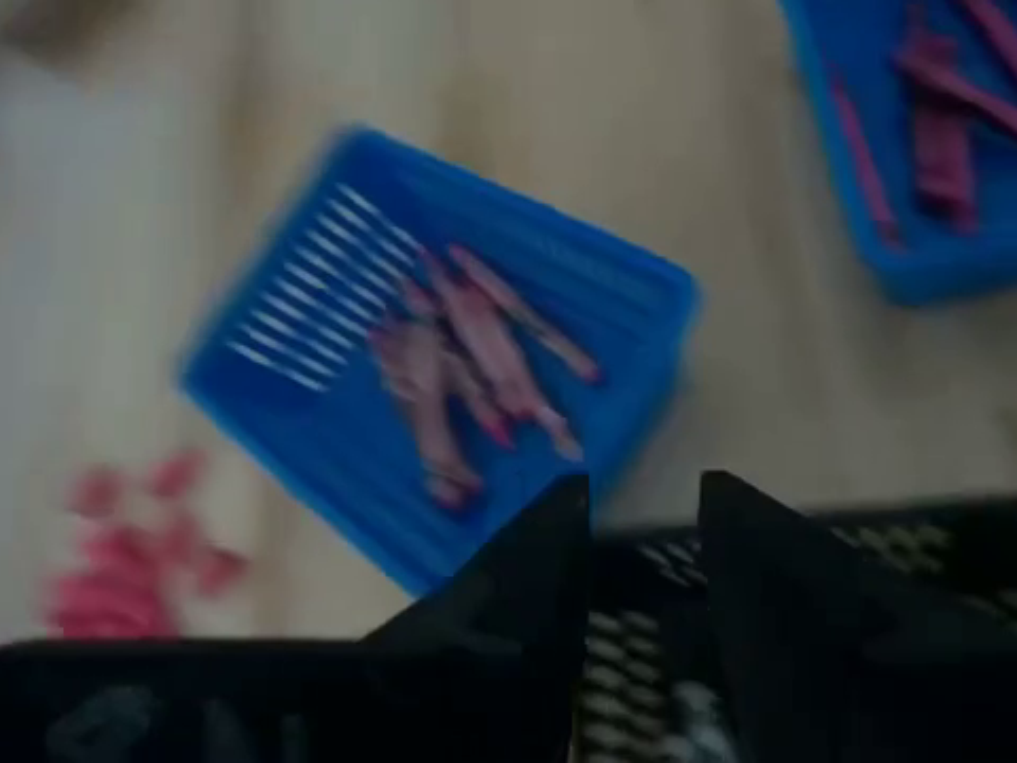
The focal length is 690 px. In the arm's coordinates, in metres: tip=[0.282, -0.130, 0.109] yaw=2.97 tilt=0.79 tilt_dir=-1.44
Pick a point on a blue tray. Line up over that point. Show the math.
Blue tray: pixel (280, 374)
Where the gripper would land: (736, 589)
Error right in the picture ~ -0.163 m
Error up in the picture ~ 0.082 m
Picture right, in the arm's axes = (cos(yaw), sin(yaw)) = (cos(2.97), sin(2.97)) = (-0.985, 0.171)
Picture up, in the arm's axes = (-sin(yaw), cos(yaw)) = (-0.171, -0.985)
Move = error right * picture right + error up * picture up = -0.163 * (-0.985, 0.171) + 0.082 * (-0.171, -0.985) = (0.147, -0.109) m
Target = tip + move = (0.282, -0.130) + (0.147, -0.109) = (0.429, -0.239) m
Length of the move = sqrt(0.147**2 + (-0.109)**2) = 0.183 m
Lined up before moving (within 0.02 m)? 0.183 >= 0.02, so no
